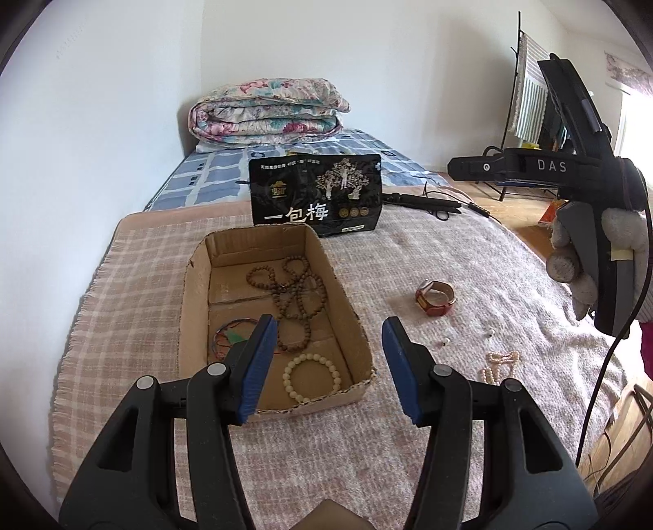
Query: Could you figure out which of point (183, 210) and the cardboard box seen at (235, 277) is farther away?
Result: Farther: point (183, 210)
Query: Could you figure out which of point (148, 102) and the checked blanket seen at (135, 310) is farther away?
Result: Farther: point (148, 102)
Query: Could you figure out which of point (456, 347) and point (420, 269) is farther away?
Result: Farther: point (420, 269)
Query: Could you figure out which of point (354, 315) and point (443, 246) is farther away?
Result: Farther: point (443, 246)
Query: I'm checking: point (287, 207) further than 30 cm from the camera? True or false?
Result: True
